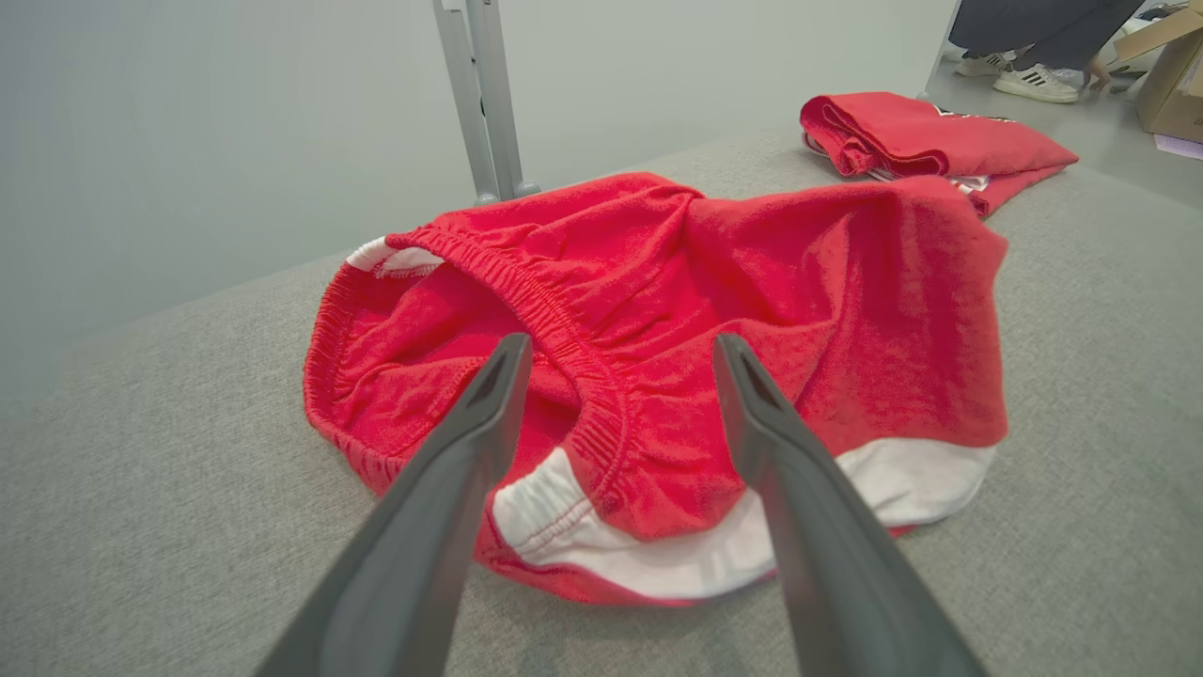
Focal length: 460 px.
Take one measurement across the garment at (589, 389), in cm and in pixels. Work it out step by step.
Actual span ~ 25.4 cm
Opposite edges: (304, 389), (1001, 389)
Span in the image = 1001 - 304 = 697 px
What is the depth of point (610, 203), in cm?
21.0
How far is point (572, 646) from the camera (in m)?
0.138
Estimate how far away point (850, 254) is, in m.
0.153
